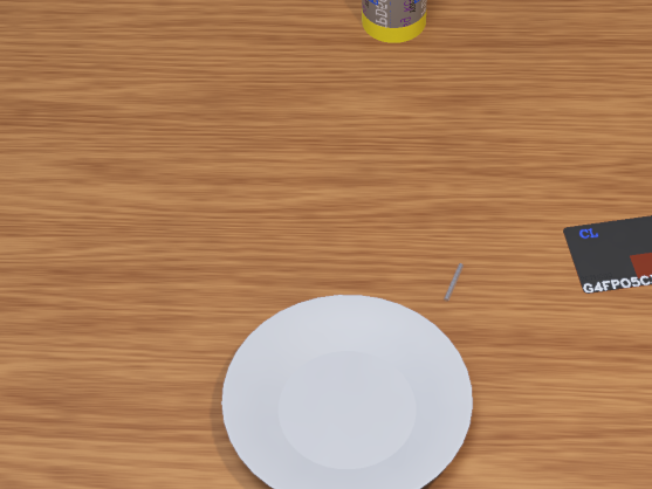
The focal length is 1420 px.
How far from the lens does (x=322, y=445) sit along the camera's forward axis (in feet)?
2.73

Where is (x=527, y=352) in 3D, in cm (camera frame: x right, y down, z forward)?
(12.3, 6.6, 87.4)

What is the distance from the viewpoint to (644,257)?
915 mm

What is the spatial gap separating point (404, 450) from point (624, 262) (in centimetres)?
20.1

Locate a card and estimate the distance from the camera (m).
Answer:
(638, 252), 0.918 m

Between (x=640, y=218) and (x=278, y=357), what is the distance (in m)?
0.26

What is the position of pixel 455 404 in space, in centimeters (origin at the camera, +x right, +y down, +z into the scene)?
(7.6, 9.3, 83.5)

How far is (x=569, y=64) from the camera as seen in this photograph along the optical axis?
102.7cm

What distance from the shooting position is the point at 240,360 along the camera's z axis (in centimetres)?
85.5

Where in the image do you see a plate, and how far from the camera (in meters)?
(347, 401), 0.851 meters

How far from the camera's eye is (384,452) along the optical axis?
0.83m

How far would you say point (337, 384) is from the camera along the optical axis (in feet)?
2.82

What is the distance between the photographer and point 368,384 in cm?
85.8

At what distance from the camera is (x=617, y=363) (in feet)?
2.85
